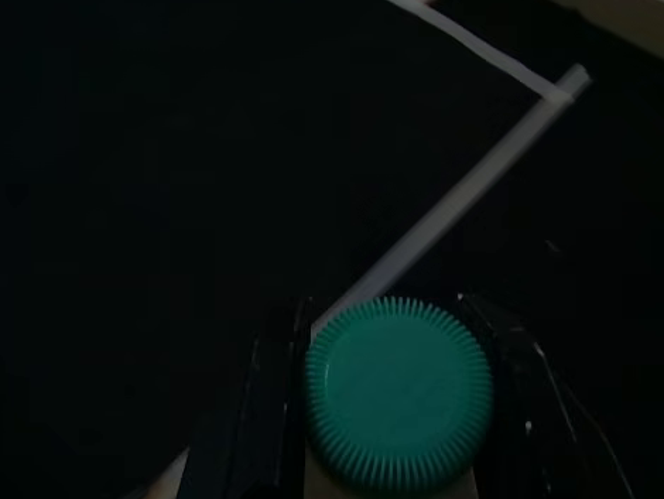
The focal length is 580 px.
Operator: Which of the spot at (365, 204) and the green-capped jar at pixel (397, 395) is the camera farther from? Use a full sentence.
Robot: Of the spot at (365, 204) and the green-capped jar at pixel (397, 395), the more distant from the viewpoint is the spot at (365, 204).
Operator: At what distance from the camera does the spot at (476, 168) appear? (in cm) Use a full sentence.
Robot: The distance between the lens and the spot at (476, 168) is 90.8 centimeters.
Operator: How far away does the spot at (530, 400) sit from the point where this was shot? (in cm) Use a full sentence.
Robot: In camera coordinates, the spot at (530, 400) has a depth of 7.8 centimeters.
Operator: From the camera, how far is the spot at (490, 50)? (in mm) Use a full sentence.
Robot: Seen from the camera, the spot at (490, 50) lies at a depth of 1016 millimeters.
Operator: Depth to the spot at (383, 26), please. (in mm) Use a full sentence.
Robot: The spot at (383, 26) appears at a camera distance of 1073 millimeters.
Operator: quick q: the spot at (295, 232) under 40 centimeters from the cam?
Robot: No
